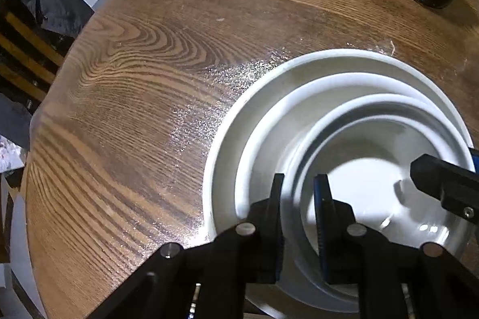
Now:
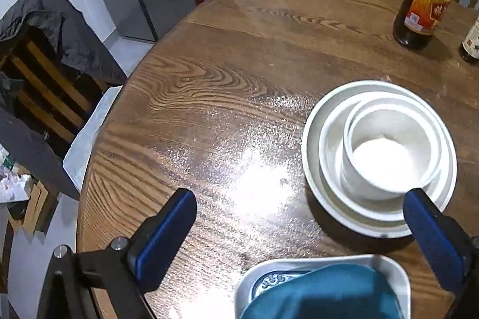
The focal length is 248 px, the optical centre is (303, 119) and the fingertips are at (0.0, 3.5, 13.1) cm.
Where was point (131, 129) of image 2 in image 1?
[61, 111]
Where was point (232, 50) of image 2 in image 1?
[178, 2]
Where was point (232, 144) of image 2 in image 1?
[151, 134]
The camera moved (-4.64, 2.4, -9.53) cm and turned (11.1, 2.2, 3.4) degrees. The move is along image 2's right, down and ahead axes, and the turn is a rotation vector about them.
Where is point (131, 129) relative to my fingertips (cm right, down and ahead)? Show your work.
In image 1: (61, 111)
Lens distortion: too large to triangulate
Estimated depth ≈ 24.5 cm
Right of the camera ≈ -20.5 cm
Down from the camera ≈ 1.2 cm
Offset = (right, down, depth) - fingertips = (-20.5, 1.2, 24.5) - (0.0, 3.5, 13.1) = (-20.5, -2.3, 11.4) cm
Would closing now pinch that exact spot? no
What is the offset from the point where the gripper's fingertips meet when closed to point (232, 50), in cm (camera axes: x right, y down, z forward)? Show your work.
In image 1: (178, 2)
Lens distortion: too large to triangulate
Estimated depth ≈ 31.7 cm
Right of the camera ≈ -9.5 cm
Down from the camera ≈ -9.4 cm
Offset = (right, down, depth) - fingertips = (-9.5, -9.4, 31.7) - (0.0, 3.5, 13.1) = (-9.5, -12.9, 18.6) cm
Would closing now pinch that exact spot? no
